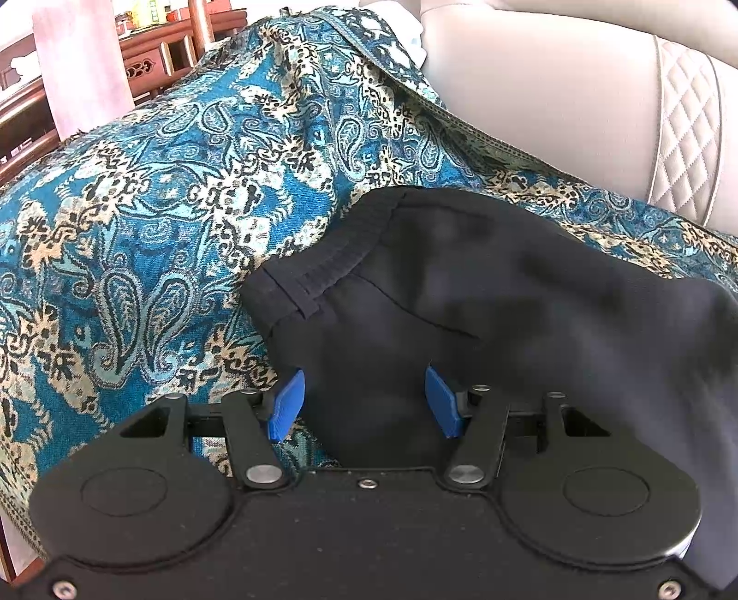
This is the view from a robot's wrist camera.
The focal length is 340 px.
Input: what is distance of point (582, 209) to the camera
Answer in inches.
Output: 12.0
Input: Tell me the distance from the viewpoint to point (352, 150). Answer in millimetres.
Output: 313
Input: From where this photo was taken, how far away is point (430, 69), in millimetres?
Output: 392
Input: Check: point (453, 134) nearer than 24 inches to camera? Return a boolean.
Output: true
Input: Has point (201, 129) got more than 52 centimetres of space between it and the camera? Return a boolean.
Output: false
